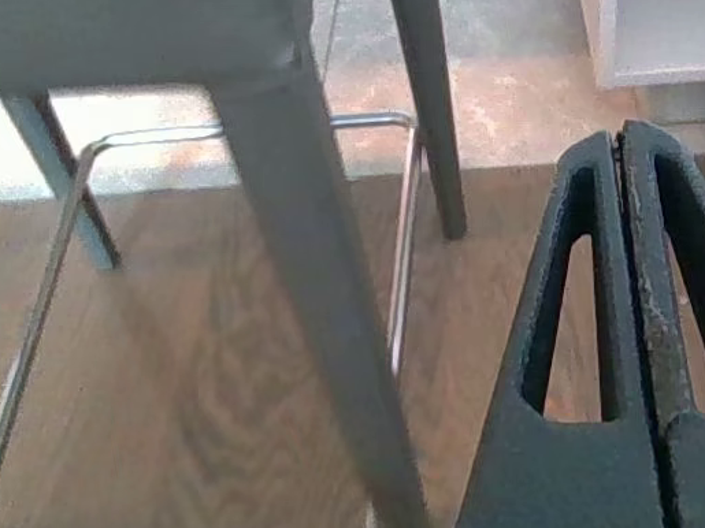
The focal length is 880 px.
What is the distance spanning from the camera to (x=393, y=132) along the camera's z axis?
1087 mm

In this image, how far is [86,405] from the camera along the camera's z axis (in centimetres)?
91.4

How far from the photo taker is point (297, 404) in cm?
86.3

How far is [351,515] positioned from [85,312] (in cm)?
37.8

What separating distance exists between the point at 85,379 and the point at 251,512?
23.6cm

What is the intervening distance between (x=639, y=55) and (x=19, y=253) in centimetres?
71.3

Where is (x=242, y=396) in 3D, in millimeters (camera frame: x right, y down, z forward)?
(-94, 123, 885)

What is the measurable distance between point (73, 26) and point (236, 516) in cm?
55.7

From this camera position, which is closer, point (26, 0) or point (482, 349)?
point (26, 0)

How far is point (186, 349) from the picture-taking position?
935 mm

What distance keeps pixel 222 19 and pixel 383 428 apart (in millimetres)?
260

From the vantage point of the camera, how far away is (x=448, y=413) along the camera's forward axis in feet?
2.69

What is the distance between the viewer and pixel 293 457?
82.8 centimetres

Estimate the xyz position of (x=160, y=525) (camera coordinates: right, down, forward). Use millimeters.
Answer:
(-152, 219, 816)

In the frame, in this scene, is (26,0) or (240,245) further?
(240,245)

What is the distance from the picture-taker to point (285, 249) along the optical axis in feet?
1.33

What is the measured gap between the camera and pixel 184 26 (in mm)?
326

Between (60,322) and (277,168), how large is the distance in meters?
0.68

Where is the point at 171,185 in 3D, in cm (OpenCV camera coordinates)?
(-20.1, -9.3, 109.7)

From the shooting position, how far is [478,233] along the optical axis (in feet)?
3.13
